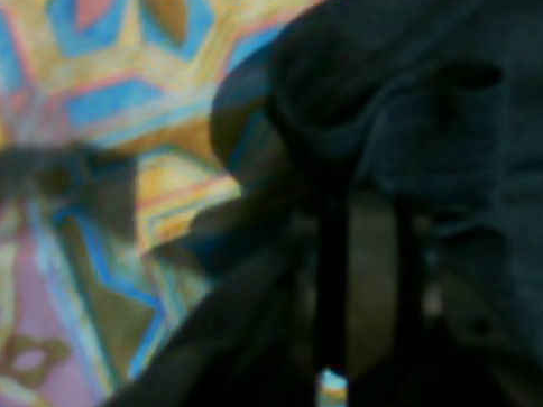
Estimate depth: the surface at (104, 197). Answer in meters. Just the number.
0.155
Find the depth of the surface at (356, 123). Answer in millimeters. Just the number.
132
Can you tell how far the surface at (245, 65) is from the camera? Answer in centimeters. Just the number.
15.4
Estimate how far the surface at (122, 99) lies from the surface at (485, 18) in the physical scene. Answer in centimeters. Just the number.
8.6
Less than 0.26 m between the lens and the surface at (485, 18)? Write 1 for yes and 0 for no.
1
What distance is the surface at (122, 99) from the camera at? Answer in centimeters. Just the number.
15.5
